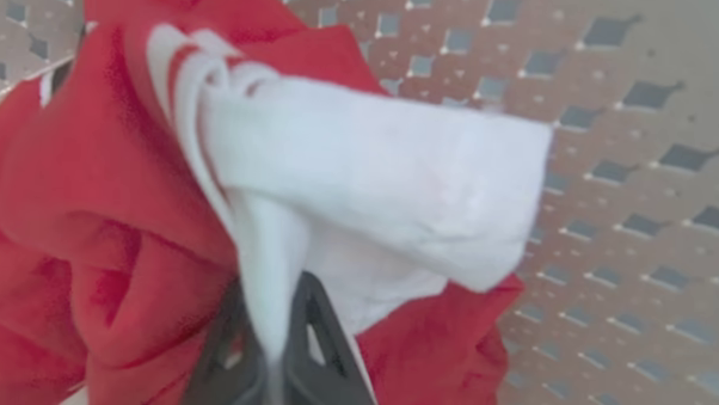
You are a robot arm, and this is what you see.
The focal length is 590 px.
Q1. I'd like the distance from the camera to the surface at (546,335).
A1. Depth: 146 millimetres.

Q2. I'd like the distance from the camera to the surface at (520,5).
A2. Depth: 101 millimetres.

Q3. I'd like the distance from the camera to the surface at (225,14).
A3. Depth: 116 millimetres.

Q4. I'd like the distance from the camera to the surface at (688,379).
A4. Depth: 116 millimetres.

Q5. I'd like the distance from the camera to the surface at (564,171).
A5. Depth: 116 millimetres.

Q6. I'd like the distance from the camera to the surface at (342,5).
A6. Depth: 130 millimetres.

